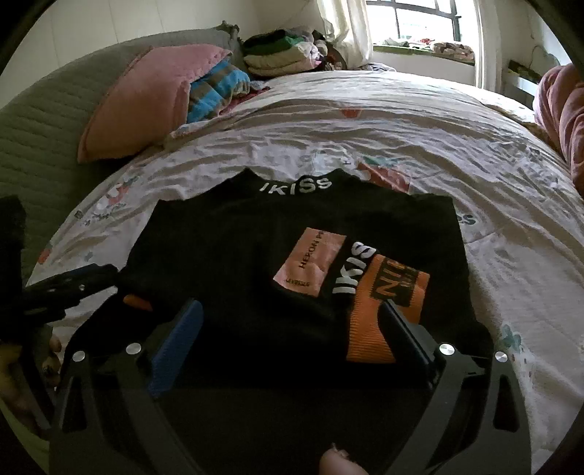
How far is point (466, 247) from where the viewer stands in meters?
0.178

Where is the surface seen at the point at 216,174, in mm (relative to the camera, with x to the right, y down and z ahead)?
(-129, -114, 365)

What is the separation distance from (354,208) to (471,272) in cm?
14.2

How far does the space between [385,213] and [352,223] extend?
38 mm

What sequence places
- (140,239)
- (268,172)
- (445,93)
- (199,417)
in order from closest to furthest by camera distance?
(199,417), (140,239), (268,172), (445,93)

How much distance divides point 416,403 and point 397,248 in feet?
0.426

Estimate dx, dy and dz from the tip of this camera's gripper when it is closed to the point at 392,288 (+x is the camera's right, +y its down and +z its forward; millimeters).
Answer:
(76, 0, 24)

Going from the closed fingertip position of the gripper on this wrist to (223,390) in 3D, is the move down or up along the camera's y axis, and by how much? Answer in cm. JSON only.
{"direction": "down", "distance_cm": 7.0}

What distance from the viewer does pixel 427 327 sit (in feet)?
0.421

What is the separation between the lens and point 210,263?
8.08 inches

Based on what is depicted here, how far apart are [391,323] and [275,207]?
0.636 ft

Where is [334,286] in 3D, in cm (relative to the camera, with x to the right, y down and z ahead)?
(3.5, 3.6, 16.9)

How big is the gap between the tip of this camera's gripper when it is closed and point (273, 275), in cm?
5.7

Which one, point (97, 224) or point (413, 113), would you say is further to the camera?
point (413, 113)

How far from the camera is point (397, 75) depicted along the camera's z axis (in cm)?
98.0

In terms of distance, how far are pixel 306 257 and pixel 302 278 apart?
2.3 centimetres

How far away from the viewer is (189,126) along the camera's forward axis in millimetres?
524

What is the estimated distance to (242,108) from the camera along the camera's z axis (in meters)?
0.733

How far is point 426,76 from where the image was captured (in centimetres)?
162.9

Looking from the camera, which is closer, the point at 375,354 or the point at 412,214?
the point at 375,354

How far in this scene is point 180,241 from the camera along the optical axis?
239mm

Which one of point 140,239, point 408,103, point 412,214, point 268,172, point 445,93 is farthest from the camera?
point 445,93

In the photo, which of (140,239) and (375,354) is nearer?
(375,354)

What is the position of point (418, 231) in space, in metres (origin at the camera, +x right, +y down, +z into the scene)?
(0.122, -0.008, 0.188)

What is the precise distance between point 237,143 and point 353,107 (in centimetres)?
28.8

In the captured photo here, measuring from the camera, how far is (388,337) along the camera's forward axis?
0.318 ft

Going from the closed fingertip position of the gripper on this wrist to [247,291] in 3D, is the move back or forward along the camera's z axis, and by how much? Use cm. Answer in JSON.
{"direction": "forward", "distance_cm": 4.8}
